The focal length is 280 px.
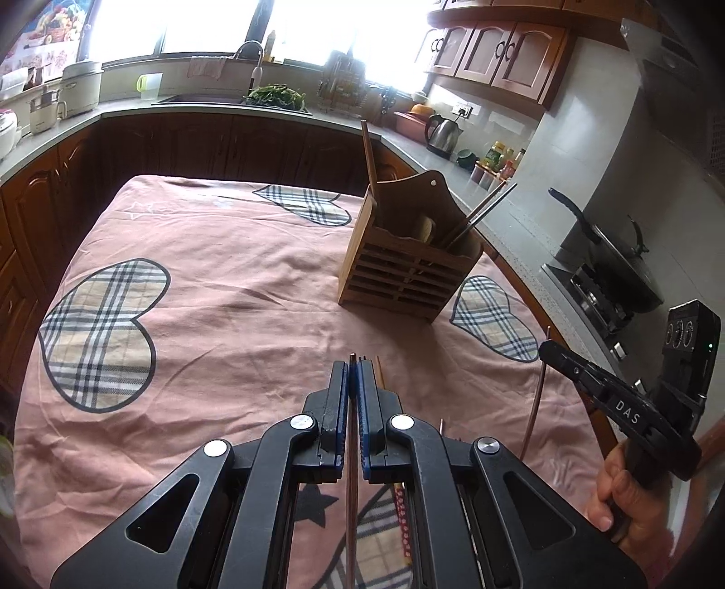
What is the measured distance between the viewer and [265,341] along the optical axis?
282 mm

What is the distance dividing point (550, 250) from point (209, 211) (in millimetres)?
977

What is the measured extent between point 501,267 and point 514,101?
3.008 ft

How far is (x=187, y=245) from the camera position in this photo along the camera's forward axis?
0.342m

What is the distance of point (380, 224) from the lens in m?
0.318

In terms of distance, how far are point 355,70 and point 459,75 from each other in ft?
1.994

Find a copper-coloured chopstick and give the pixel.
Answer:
[351, 507]

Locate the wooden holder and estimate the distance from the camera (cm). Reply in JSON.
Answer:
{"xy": [410, 267], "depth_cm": 32.5}

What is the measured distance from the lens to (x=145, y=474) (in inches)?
5.64

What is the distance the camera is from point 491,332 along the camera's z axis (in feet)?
1.369

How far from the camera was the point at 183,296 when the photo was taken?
0.282 meters

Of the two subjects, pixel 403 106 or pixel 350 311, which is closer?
pixel 350 311

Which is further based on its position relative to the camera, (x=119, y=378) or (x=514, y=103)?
(x=514, y=103)

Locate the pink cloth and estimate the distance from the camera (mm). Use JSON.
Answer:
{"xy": [217, 326], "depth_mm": 273}

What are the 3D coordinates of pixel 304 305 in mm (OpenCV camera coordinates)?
(-55, 9, 340)

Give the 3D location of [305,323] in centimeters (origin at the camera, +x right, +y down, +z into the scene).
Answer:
(-5.0, 3.0, 31.9)

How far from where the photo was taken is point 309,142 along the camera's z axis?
1.173 metres

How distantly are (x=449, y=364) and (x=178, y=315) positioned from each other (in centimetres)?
33.1

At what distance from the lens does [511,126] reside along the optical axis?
3.509 ft

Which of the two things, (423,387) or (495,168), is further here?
(495,168)
